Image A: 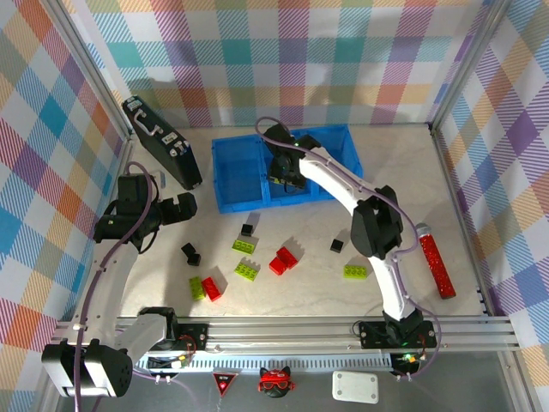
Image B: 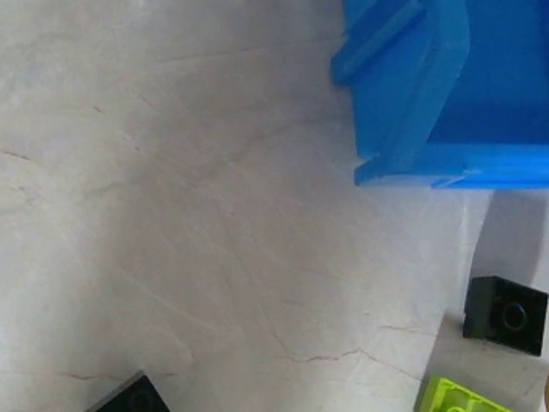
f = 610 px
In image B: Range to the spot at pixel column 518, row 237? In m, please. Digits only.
0.342

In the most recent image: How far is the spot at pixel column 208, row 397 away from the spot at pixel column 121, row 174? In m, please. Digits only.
0.111

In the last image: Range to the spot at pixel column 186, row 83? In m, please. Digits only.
0.302

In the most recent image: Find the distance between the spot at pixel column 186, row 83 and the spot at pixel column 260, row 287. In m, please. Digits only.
0.108

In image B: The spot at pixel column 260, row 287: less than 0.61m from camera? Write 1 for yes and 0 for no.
1

